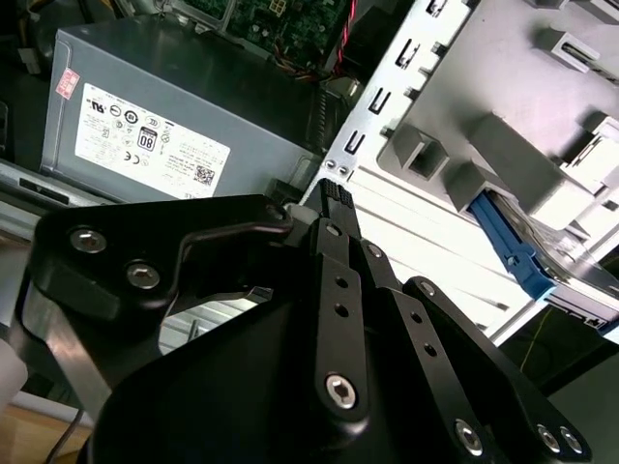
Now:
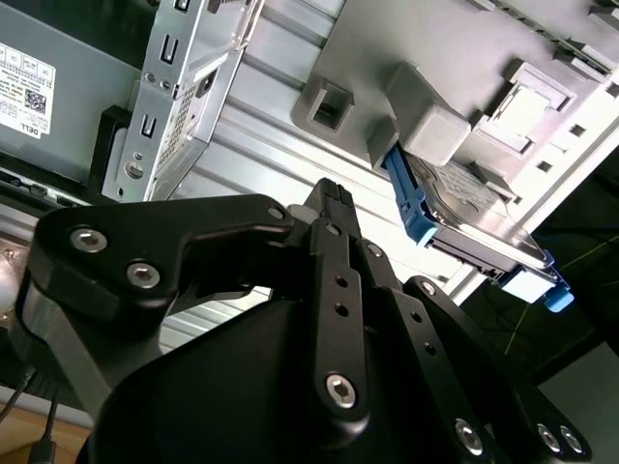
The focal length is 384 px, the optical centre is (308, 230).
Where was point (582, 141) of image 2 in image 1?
out of view
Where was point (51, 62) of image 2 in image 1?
[227, 143]
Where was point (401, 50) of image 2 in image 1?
[488, 103]
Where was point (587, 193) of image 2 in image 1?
hidden
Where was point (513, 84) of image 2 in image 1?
[594, 135]
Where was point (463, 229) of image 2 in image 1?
[572, 283]
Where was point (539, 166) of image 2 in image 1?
[605, 205]
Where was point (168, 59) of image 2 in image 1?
[350, 149]
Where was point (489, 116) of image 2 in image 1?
[568, 163]
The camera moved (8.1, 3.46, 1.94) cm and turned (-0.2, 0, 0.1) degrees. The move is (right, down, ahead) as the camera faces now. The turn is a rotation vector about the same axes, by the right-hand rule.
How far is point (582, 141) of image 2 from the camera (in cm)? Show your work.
Same point in image 1: out of view, so can't triangulate
Depth: about 34.9 cm
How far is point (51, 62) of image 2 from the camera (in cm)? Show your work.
Same point in image 1: (227, 143)
Lens distortion: small
Without the rotation = (227, 143) rotated by (0.2, 0, -0.1) degrees = (227, 142)
Parallax in x = 227 - 51 = 176 px
Pixels from centre = 227 - 308 = -81 px
Depth = (focal length * move right - pixels from centre * move ahead) / parallax = (384 * 8.1 - (-81) * 1.94) / 176 = (3110.4 - (-157.14)) / 176 = 3267.54 / 176 = 18.6 cm
